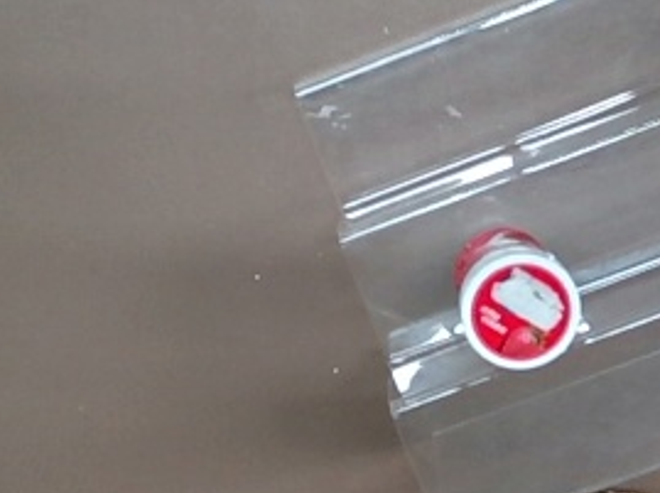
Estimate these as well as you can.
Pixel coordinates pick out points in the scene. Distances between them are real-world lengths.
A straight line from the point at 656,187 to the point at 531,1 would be 129 mm long.
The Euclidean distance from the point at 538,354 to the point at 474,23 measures 220 mm.
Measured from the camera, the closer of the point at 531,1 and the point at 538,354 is the point at 538,354.
